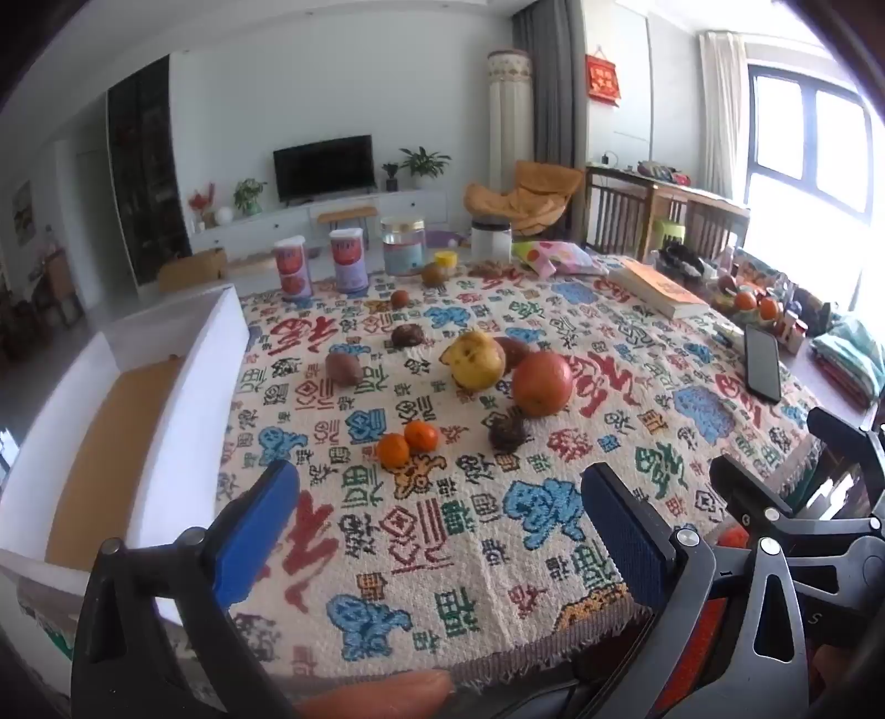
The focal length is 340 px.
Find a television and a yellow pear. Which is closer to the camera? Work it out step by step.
Television: pixel (333, 166), depth ≈ 245.1 cm
Yellow pear: pixel (477, 360), depth ≈ 36.6 cm
Depths: 36.6 < 245.1
Closer: yellow pear
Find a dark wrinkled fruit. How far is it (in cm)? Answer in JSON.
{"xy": [407, 335], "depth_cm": 46.9}
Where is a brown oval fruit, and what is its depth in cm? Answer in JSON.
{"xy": [342, 368], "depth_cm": 39.3}
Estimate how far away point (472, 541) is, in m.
0.25
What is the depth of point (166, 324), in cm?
43.3
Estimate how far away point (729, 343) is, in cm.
45.3
